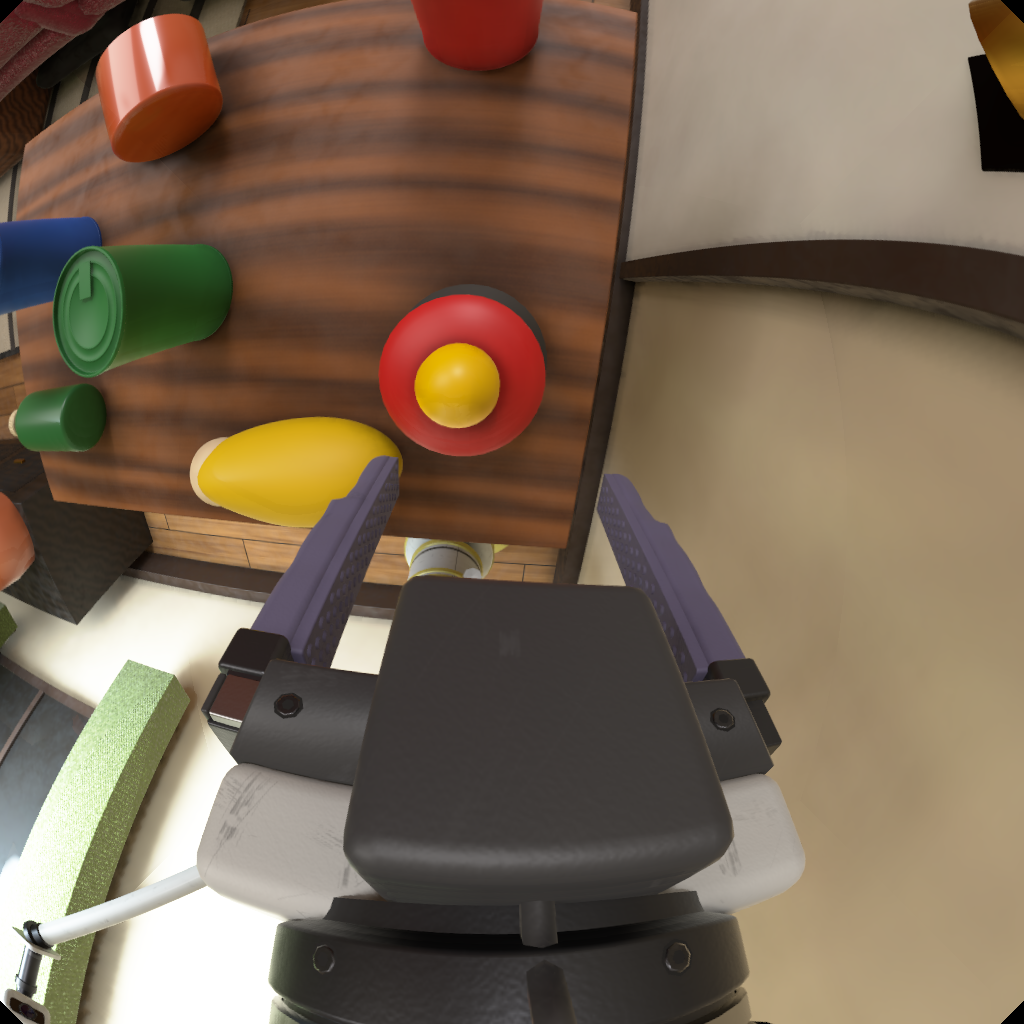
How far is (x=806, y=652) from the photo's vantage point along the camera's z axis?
12.36 inches

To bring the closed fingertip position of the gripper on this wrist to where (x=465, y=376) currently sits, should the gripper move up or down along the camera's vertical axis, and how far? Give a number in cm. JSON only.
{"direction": "up", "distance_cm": 5.3}

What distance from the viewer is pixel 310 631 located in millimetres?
80

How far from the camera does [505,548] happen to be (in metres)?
1.339

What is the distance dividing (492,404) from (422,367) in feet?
0.133

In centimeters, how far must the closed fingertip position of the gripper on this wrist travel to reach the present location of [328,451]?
16.9

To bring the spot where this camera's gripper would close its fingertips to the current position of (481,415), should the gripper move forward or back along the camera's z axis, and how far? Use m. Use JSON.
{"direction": "forward", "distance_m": 0.047}

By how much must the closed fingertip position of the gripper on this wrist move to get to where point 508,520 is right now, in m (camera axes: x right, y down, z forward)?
(0.001, 0.019, 0.214)

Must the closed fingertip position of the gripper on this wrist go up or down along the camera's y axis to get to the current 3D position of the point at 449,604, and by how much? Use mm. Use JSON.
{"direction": "down", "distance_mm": 21}

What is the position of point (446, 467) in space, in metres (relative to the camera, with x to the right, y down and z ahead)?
(-0.055, -0.037, 0.355)

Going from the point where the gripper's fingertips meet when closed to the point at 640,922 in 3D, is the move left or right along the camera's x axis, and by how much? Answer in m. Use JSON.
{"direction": "right", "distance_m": 0.017}

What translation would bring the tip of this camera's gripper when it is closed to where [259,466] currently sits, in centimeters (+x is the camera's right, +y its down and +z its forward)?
(-17.4, -2.1, 9.7)

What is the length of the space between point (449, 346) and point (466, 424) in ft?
0.137

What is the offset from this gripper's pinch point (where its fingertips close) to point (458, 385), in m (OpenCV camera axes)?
(-0.021, -0.049, 0.027)

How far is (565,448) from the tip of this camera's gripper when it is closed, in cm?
19.2

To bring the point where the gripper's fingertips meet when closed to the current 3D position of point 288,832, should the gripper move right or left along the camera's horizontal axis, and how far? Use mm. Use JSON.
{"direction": "left", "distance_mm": 22}

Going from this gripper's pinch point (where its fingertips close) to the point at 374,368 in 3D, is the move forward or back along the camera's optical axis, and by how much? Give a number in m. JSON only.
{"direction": "forward", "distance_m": 0.143}

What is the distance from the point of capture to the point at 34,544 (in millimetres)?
689

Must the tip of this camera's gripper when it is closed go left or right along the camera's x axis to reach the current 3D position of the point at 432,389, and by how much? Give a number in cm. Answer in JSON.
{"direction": "left", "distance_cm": 3.4}

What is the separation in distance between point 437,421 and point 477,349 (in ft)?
0.141
